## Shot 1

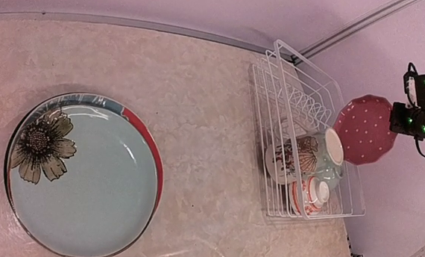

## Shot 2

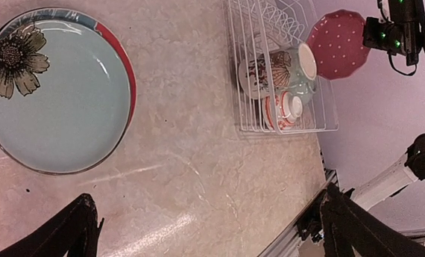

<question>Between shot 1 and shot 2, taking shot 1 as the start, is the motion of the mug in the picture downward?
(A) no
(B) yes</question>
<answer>(A)</answer>
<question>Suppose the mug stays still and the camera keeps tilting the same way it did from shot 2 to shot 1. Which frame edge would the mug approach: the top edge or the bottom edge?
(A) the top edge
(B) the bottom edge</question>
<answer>(B)</answer>
